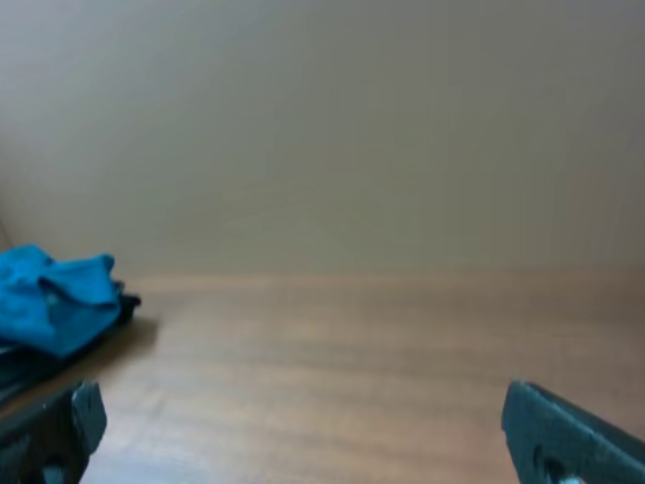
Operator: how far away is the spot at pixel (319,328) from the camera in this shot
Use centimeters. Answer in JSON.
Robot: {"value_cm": 56.2}
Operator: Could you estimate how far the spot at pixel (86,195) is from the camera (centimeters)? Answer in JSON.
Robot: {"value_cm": 80.7}
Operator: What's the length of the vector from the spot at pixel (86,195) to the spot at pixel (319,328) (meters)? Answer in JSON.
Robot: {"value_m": 0.545}
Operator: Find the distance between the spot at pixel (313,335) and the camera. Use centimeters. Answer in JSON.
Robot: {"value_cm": 55.1}
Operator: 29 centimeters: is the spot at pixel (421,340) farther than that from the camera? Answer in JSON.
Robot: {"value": true}
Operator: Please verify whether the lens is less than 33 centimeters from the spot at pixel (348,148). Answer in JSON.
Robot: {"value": false}
